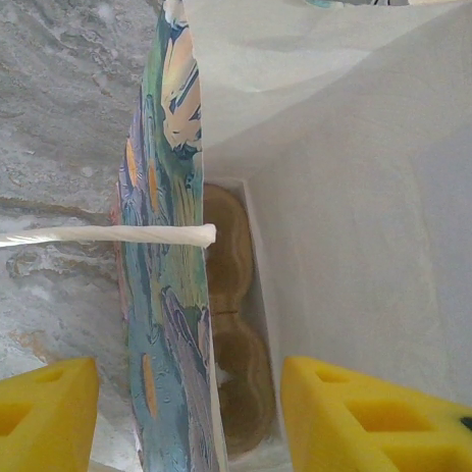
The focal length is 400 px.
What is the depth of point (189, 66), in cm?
10.5
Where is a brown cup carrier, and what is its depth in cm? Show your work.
Pixel: (247, 402)
Opposite edges: (222, 189), (252, 448)
Apparent span = √((252 − 222)² + (448 − 189)²) = 261 px
Actual span ≈ 21.1 cm
Distance from the camera = focal length × actual span / apparent span = 400 × 21.1 / 261 = 32.3 cm
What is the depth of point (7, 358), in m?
0.322
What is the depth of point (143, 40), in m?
0.407
